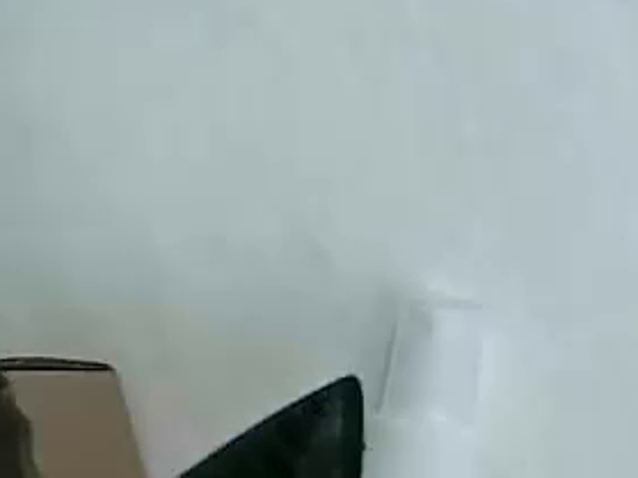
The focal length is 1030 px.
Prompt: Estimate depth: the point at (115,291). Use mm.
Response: ~260mm

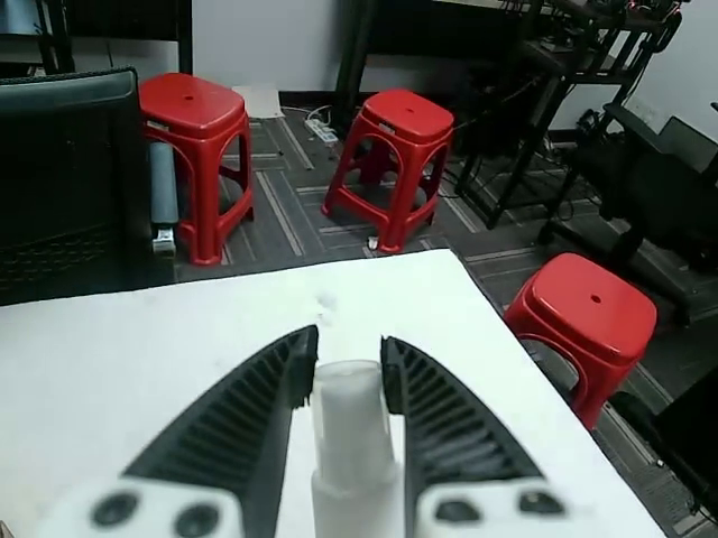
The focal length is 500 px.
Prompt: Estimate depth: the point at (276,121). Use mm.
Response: ~2243mm

